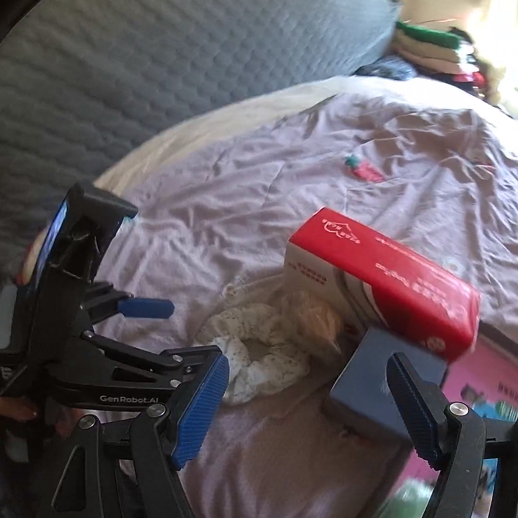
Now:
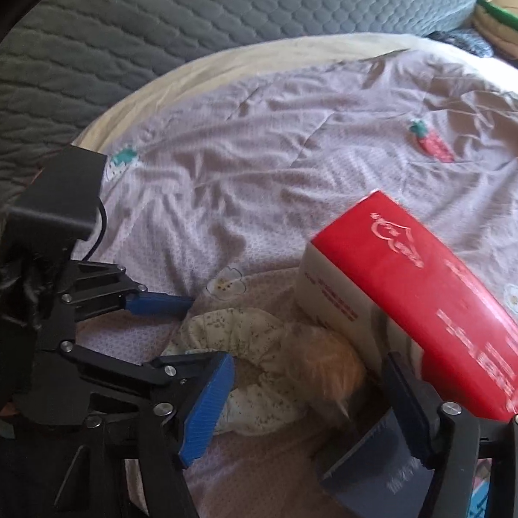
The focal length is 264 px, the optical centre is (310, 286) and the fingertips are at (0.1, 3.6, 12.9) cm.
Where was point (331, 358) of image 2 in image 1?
[316, 308]
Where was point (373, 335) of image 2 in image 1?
[339, 289]
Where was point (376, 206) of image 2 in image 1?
[325, 216]
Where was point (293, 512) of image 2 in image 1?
[319, 458]
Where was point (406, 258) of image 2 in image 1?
[348, 239]
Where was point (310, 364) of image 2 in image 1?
[303, 317]
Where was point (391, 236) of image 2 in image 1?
[337, 230]
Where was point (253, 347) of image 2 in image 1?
[262, 328]
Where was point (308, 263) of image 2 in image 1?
[289, 255]
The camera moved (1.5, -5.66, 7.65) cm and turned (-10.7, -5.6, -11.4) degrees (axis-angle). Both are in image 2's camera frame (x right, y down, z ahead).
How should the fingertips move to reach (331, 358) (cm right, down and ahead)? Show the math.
In image 1: (316, 308)
Lens distortion: small
With the camera's turn undone = (316, 308) rotated by (10.7, 5.6, 11.4) degrees = (342, 262)
Disparity in y = 262 - 358 = -96 px
Pixels from centre = 262 - 286 = -24 px
Depth = (focal length * move down - pixels from centre * move ahead) / disparity = (264 * (-5.66) - (-24) * 7.65) / (-96) = (-1494.24 - (-183.6)) / (-96) = -1310.64 / (-96) = 13.7 cm
Right of the camera = (x - centre x) * depth / focal length = (331 - 310) * 13.7 / 264 = 1.1 cm
Down from the camera = (y - centre y) * depth / focal length = (358 - 286) * 13.7 / 264 = 3.7 cm
From the fingertips = (right, down, depth) - fingertips = (1.1, 3.7, 13.7) - (0.1, 3.6, 12.9) = (1.0, 0.1, 0.8) cm
Would the fingertips close on that exact spot? maybe
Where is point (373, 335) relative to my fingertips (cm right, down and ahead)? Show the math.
In image 1: (339, 289)
Lens distortion: small
With the camera's turn undone = (339, 289) rotated by (10.7, 5.6, 11.4) degrees = (370, 248)
Disparity in y = 248 - 335 = -87 px
Pixels from centre = 248 - 286 = -38 px
Depth = (focal length * move down - pixels from centre * move ahead) / disparity = (264 * (-5.66) - (-38) * 7.65) / (-87) = (-1494.24 - (-290.7)) / (-87) = -1203.54 / (-87) = 13.8 cm
Right of the camera = (x - centre x) * depth / focal length = (373 - 310) * 13.8 / 264 = 3.3 cm
Down from the camera = (y - centre y) * depth / focal length = (335 - 286) * 13.8 / 264 = 2.6 cm
From the fingertips = (right, down, depth) - fingertips = (3.3, 2.6, 13.8) - (0.1, 3.6, 12.9) = (3.2, -1.0, 0.9) cm
Would the fingertips close on that exact spot? maybe
